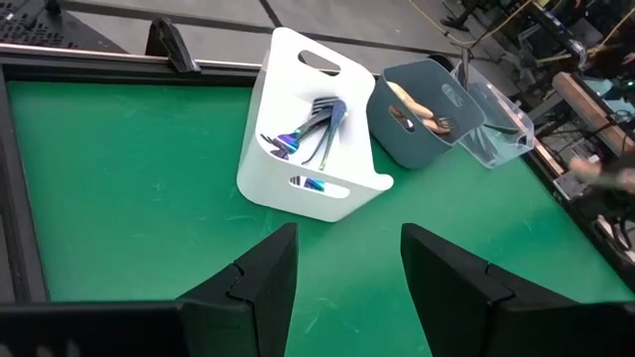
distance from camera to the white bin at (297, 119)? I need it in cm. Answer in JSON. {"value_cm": 38.2}
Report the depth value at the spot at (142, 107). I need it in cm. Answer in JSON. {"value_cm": 31.5}
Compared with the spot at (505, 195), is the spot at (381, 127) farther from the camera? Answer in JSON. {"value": false}
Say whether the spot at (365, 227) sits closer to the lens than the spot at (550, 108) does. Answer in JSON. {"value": true}
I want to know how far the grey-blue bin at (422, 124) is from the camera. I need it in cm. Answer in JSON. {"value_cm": 41.0}
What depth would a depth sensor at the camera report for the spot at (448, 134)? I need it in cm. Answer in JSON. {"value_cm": 55.1}
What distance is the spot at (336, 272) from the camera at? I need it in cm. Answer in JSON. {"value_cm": 31.9}
